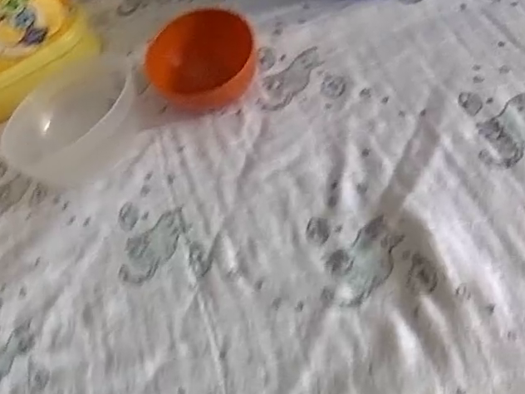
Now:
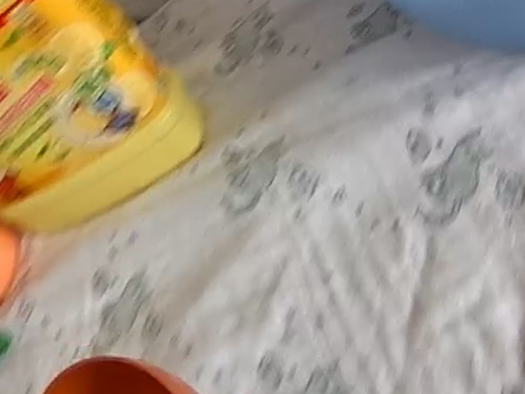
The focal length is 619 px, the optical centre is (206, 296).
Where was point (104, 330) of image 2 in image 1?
[0, 201]
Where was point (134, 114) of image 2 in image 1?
[45, 31]
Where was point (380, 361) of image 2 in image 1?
[214, 204]
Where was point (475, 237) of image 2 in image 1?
[300, 117]
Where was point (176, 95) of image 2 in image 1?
[81, 22]
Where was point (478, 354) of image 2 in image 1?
[293, 194]
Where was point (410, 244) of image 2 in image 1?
[248, 124]
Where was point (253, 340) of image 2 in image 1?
[117, 195]
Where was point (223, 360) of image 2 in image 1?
[92, 210]
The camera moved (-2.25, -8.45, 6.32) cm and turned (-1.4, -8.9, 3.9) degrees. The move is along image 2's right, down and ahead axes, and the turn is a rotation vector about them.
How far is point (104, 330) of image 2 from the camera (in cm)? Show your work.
Match in image 1: (0, 201)
Lens distortion: too large to triangulate
Estimated depth ≈ 34.5 cm
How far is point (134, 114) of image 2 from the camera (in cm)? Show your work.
Match in image 1: (45, 31)
Lens distortion: too large to triangulate
Estimated depth ≈ 33.6 cm
